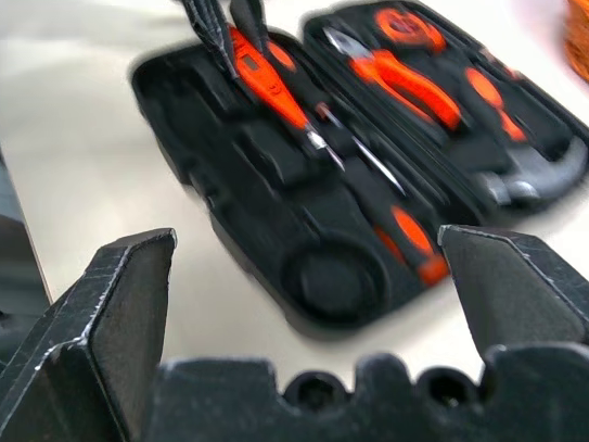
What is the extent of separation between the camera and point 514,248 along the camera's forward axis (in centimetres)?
7.4

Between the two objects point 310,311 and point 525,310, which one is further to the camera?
point 310,311

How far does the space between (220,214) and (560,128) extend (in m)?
0.264

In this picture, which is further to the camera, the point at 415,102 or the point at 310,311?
the point at 415,102

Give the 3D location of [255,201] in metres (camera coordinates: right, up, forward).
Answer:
(-0.023, 0.012, 0.252)

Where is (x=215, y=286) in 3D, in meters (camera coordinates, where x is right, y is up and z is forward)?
(-0.044, -0.036, 0.236)

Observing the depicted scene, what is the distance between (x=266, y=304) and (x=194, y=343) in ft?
0.144

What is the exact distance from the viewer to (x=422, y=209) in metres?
0.270

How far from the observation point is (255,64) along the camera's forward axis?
0.301m

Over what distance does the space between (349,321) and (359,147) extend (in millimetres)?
126

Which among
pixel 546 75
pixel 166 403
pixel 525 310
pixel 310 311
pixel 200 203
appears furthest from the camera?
pixel 546 75

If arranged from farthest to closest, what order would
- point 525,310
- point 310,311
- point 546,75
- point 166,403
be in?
point 546,75
point 310,311
point 525,310
point 166,403

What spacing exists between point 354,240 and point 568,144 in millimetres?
195

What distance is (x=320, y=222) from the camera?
0.815ft

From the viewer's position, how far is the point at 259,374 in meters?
0.050

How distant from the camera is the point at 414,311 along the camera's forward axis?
0.815ft

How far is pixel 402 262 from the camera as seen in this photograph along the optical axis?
0.792 feet

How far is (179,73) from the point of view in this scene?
1.003ft

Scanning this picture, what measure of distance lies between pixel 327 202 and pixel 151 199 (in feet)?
0.354

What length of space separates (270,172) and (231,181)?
27mm

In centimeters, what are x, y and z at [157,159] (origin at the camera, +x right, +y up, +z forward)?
(-9.0, 4.1, 28.1)

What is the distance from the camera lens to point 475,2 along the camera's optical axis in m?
0.488

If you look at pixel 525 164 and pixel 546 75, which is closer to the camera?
pixel 525 164
